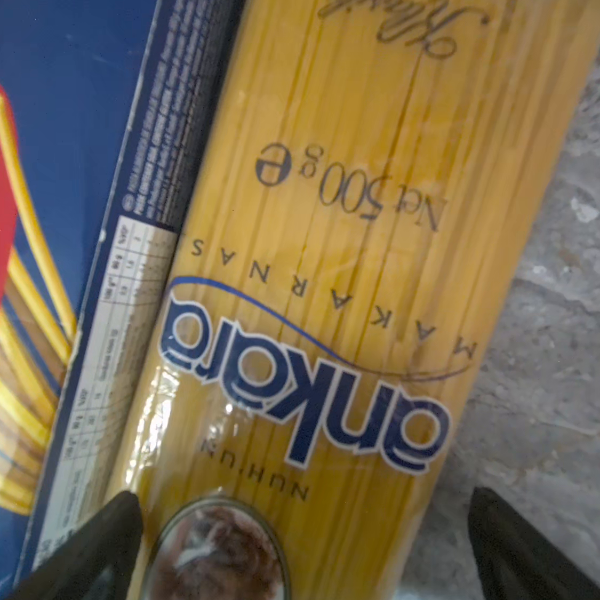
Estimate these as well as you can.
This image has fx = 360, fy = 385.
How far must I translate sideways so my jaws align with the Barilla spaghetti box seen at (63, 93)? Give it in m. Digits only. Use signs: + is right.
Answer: -0.051
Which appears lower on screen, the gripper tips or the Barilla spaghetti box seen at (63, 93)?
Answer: the gripper tips
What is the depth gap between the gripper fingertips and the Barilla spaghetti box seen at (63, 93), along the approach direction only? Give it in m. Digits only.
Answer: 0.029
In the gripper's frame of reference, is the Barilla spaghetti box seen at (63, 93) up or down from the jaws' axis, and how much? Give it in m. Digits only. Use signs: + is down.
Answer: -0.091
